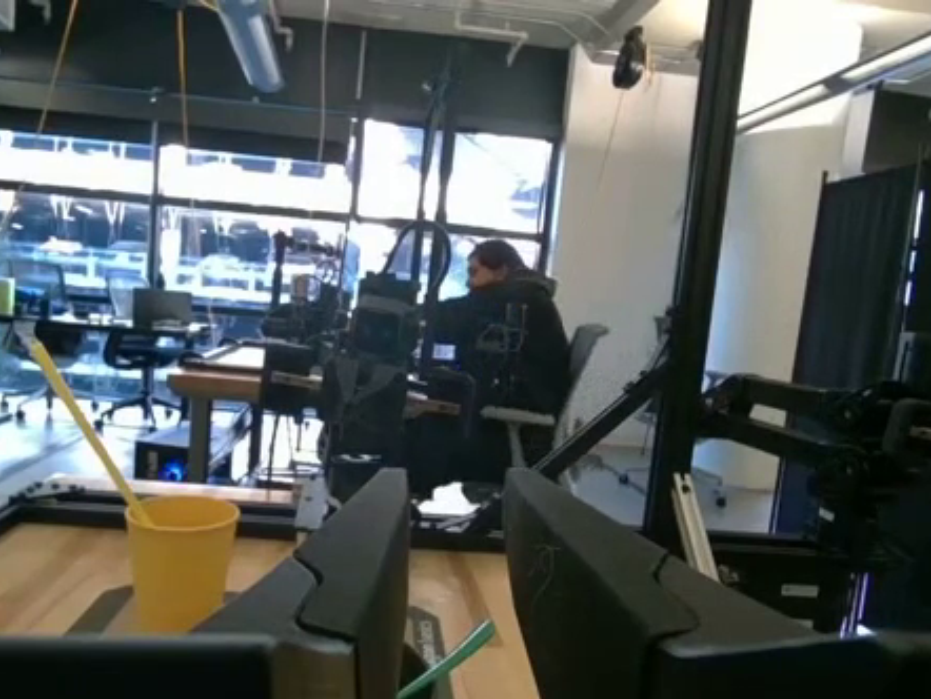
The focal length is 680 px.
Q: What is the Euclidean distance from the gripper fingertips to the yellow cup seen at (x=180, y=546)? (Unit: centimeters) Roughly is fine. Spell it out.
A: Forty-one centimetres
